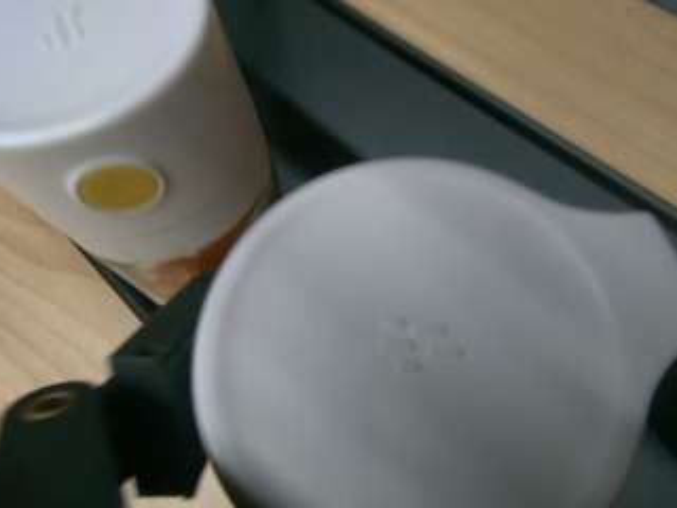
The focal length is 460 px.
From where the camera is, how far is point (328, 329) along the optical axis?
0.224 ft

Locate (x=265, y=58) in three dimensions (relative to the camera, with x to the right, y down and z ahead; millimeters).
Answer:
(-41, -112, 268)

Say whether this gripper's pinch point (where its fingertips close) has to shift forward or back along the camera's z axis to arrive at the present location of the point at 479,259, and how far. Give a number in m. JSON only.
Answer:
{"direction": "back", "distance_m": 0.040}

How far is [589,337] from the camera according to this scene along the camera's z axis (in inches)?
2.56

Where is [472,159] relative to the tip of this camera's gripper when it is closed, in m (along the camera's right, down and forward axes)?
(0.048, -0.054, 0.114)

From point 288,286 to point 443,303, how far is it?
0.024 meters

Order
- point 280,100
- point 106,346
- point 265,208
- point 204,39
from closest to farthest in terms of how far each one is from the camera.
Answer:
1. point 204,39
2. point 265,208
3. point 106,346
4. point 280,100

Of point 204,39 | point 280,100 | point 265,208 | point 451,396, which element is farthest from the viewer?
point 280,100

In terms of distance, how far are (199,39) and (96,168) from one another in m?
0.031

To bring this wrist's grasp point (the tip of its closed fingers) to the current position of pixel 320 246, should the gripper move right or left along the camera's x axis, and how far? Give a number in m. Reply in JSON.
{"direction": "left", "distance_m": 0.022}

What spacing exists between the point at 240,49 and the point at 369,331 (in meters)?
0.251

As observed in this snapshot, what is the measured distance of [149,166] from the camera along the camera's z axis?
9.4 centimetres

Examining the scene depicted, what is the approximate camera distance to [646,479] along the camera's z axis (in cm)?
15.8

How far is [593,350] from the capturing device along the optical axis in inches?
2.53

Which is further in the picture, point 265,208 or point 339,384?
point 265,208

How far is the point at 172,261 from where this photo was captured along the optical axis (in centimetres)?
12.3

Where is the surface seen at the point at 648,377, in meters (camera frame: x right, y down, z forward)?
(0.045, 0.018, 0.063)

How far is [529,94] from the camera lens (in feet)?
0.838

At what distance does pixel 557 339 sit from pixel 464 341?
14 mm

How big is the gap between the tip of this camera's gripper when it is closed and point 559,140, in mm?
156

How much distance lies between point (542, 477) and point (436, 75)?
23.1 centimetres

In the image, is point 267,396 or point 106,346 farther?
point 106,346

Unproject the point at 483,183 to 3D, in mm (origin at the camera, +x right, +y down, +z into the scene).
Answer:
(25, -12, 78)

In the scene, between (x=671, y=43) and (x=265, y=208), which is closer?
(x=265, y=208)

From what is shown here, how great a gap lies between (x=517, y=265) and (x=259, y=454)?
4.7 cm

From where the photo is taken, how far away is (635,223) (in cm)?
7.6

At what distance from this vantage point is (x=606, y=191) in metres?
0.209
